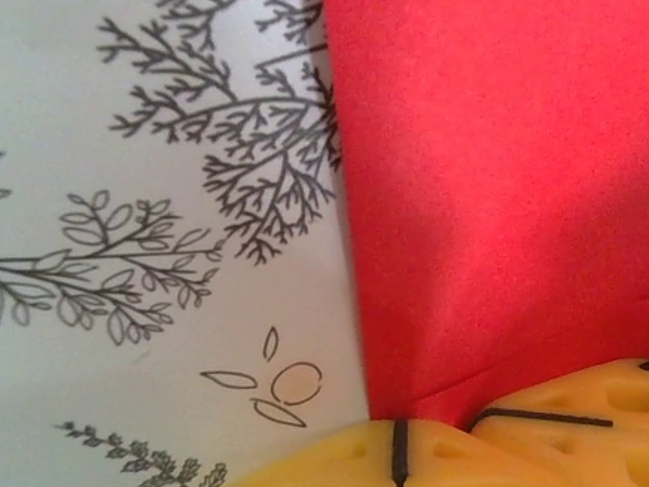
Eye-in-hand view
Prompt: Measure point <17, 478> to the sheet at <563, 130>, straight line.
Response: About 8.2 cm

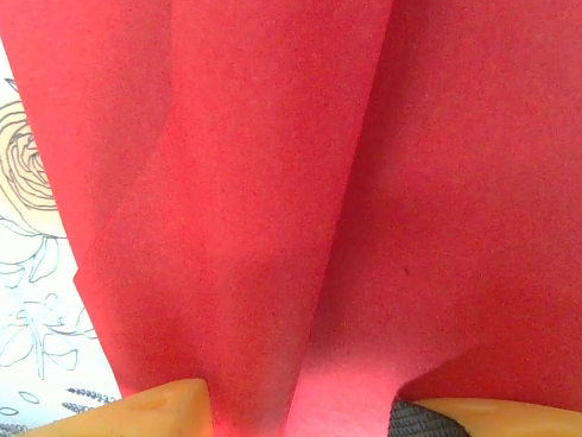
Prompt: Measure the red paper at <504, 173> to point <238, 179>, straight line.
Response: About 3.6 cm

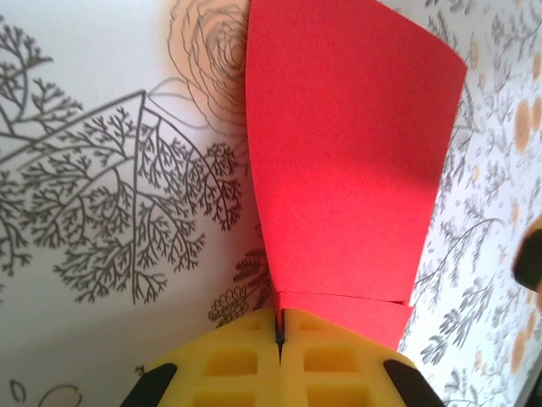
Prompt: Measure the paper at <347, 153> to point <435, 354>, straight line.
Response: About 14.1 cm

